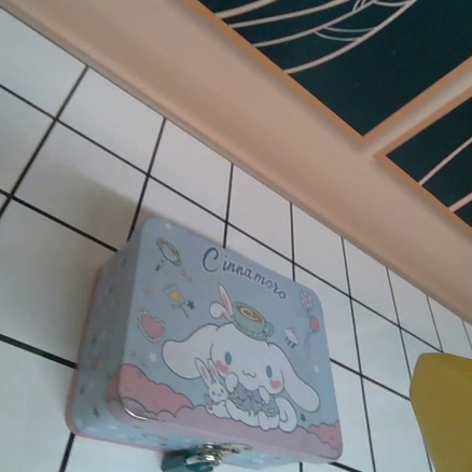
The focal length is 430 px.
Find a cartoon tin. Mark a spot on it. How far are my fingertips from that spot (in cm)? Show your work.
Where the fingertips would meet: at (202, 373), depth ≈ 9.4 cm
Cartoon tin: at (220, 323), depth ≈ 27.6 cm
Forward = object depth - fingertip depth = 27.6 - 9.4 = 18.2 cm
Right of the fingertips ≈ 1.4 cm
Down from the fingertips ≈ 3.4 cm
Straight-line distance = √(forward² + right² + down²) = √(18.2² + 1.4² + 3.4²) = 18.6 cm
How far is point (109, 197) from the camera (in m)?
0.377
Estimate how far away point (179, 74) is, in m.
0.492
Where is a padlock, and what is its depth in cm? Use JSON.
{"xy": [198, 459], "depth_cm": 26.2}
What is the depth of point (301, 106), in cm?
50.3
